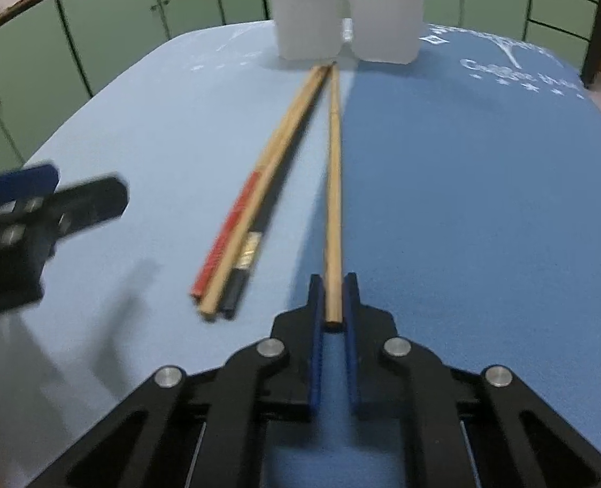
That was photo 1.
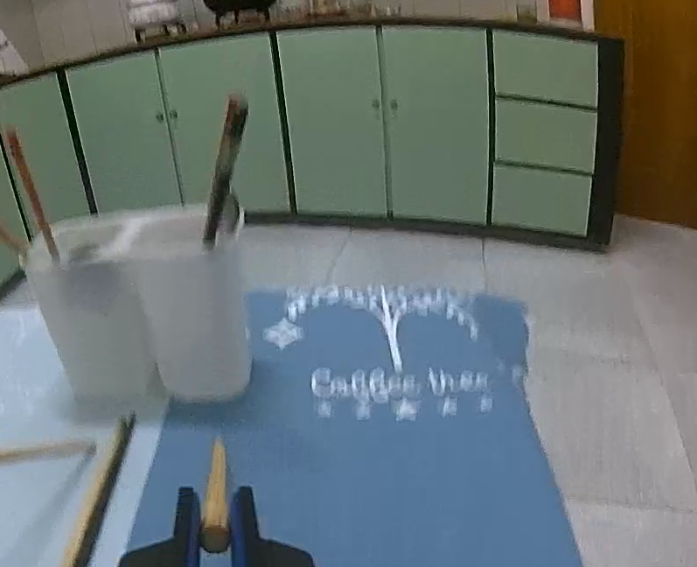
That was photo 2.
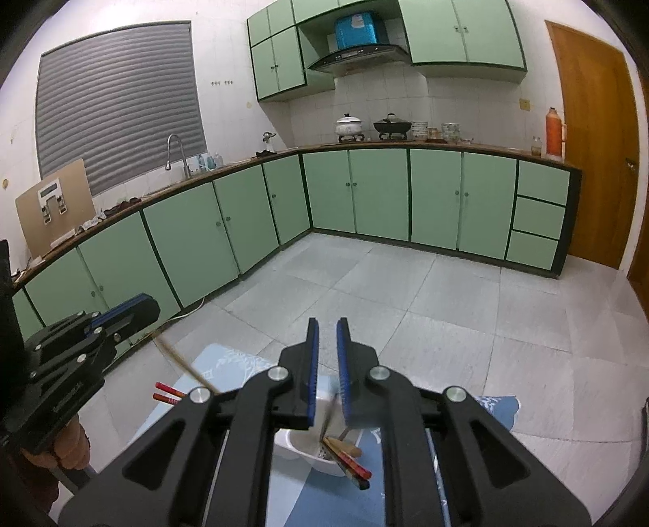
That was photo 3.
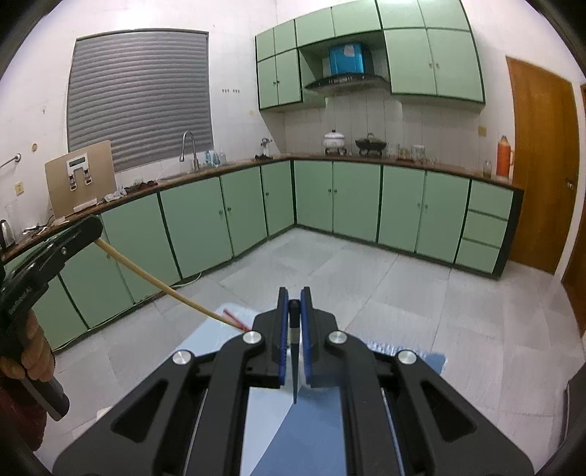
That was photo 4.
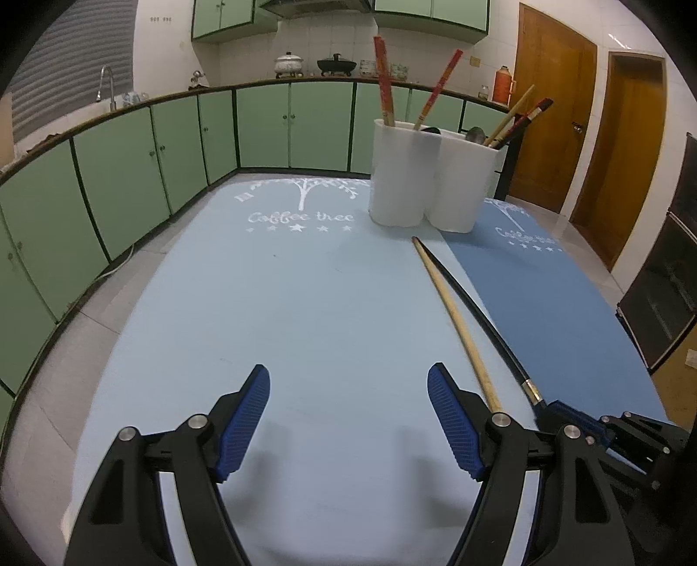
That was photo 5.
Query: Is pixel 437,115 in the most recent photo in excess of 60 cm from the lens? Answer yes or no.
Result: Yes
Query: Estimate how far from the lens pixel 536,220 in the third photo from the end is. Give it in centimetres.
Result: Around 113.3 cm.
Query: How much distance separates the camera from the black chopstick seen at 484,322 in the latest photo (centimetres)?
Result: Roughly 21.1 cm.
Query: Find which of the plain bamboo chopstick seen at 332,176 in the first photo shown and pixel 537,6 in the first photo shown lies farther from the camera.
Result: Pixel 537,6 in the first photo shown sits farther back.
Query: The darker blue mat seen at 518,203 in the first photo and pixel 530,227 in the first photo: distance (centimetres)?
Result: Somewhere around 1.7 cm.
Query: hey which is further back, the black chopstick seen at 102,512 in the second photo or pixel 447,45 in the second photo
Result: Pixel 447,45 in the second photo is further.
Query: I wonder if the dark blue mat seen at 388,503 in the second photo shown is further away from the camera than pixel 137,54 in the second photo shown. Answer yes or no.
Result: No
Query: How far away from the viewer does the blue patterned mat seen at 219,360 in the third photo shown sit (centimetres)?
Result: Depth: 46.4 cm.
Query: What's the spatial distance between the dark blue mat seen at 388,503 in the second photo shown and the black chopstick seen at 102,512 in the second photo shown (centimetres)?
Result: About 17.2 cm, straight-line.
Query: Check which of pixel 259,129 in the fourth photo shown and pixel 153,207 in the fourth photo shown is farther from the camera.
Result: Pixel 259,129 in the fourth photo shown lies farther out.
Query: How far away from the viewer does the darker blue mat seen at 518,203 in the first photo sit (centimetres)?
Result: Its depth is about 14.8 cm.
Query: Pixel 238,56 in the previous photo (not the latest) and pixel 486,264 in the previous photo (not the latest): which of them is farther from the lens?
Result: Looks like pixel 238,56 in the previous photo (not the latest).
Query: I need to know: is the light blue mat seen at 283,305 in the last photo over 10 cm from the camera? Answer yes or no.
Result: Yes
